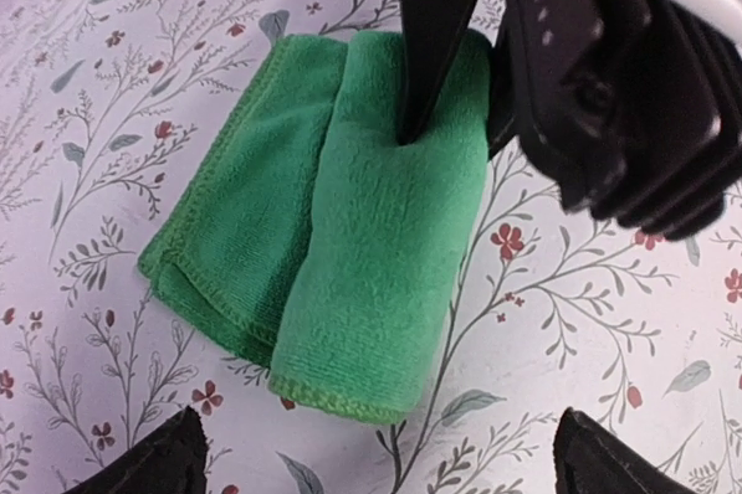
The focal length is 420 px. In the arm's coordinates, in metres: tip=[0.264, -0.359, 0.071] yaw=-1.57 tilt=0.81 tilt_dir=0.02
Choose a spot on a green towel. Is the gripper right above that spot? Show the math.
Green towel: at (224, 260)
Spot straight below the gripper: (382, 430)
Error right in the image ≈ -0.066 m
Error up in the image ≈ 0.061 m
Image right, in the arm's axes = (cos(yaw), sin(yaw)) = (cos(-1.57), sin(-1.57)) = (0.001, -1.000)
Image up, in the arm's axes = (-sin(yaw), cos(yaw)) = (1.000, 0.001)
Move = error right · image right + error up · image up = -0.066 · (0.001, -1.000) + 0.061 · (1.000, 0.001) = (0.061, 0.066) m
New position = tip + move = (0.264, -0.359) + (0.061, 0.066) = (0.325, -0.293) m
Length of the move = √(0.061² + 0.066²) = 0.090 m
Lined up (within 0.02 m)? 0.090 ≥ 0.02, so no
